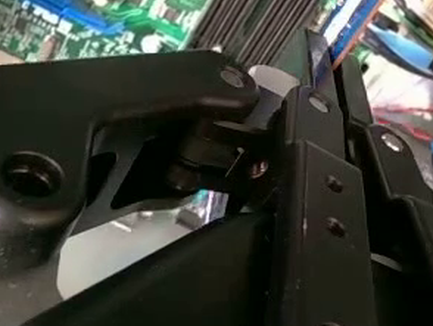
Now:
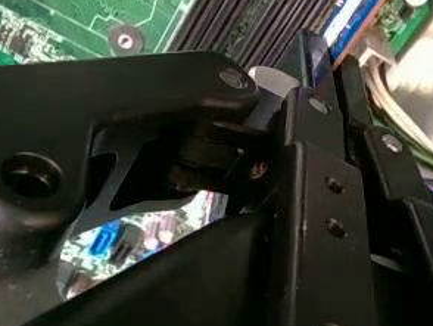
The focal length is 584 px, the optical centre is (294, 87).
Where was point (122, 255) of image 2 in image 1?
hidden
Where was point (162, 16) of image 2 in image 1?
out of view
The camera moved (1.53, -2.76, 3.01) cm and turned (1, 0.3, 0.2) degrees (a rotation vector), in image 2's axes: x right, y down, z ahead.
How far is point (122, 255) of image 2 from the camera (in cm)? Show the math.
Same point in image 1: hidden, so can't triangulate
Depth: about 23.9 cm
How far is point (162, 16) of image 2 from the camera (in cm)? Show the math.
Same point in image 1: out of view, so can't triangulate
Depth: about 19.1 cm
